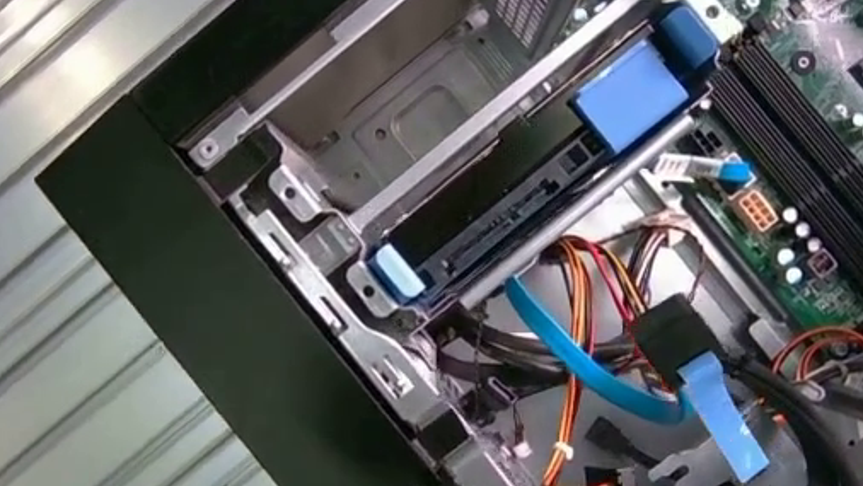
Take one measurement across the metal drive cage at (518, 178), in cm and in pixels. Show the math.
Physical size ≈ 14.2 cm
Edges: (334, 336), (720, 5)
Size in pixels = √((720 − 334)² + (336 − 5)²) = 508 px
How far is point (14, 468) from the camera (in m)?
0.361
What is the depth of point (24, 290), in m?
0.361
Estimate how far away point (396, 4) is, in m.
0.183
